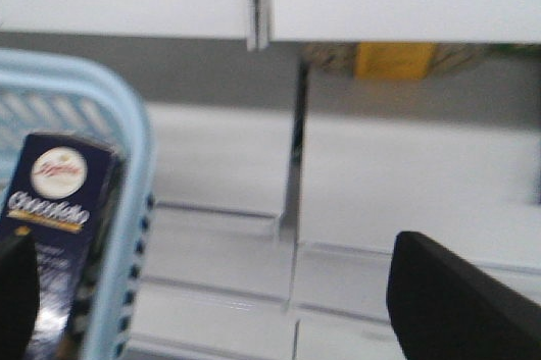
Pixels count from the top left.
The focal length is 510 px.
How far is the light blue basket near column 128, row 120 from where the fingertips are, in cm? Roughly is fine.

about 15 cm

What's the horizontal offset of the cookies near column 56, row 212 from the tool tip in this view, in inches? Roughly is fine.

left 3 in

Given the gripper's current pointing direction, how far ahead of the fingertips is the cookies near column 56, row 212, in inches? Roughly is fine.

about 4 in

